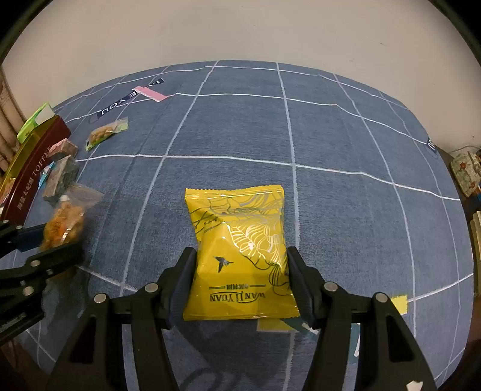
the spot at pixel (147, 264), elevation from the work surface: 0.0 cm
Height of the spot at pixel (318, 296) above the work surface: 4.6 cm
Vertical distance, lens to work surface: 12.6 cm
